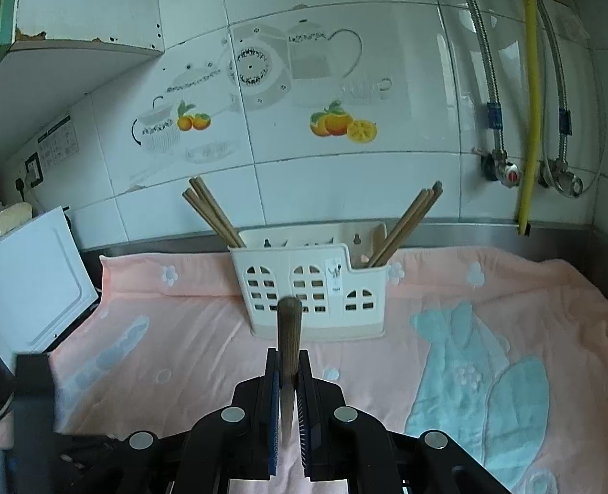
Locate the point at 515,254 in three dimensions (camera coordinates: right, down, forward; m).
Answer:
(0.363, 0.000, 0.408)

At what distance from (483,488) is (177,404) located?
35.3cm

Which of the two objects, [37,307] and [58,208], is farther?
[58,208]

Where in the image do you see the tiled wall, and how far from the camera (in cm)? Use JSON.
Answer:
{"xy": [332, 55], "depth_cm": 37.3}

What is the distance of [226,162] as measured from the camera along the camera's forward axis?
18.57 inches

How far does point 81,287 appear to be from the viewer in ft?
1.70

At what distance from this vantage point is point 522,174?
381mm

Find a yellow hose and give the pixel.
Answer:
[534,102]

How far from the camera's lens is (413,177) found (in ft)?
1.41

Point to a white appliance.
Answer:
(26, 274)

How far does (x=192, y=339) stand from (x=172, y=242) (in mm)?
210

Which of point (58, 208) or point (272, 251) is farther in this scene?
point (58, 208)

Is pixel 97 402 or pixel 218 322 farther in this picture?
pixel 218 322

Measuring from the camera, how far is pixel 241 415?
0.234 ft

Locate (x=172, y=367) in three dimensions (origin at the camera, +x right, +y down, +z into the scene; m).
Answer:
(-0.187, 0.167, 0.361)

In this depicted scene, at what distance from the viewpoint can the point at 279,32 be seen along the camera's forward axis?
366 mm

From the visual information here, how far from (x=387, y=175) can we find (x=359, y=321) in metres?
0.23

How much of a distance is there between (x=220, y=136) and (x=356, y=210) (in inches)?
10.03

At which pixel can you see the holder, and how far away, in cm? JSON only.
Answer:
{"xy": [313, 294], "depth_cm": 36.1}

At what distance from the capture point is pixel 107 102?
44.2 cm

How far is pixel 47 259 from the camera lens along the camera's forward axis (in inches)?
16.92
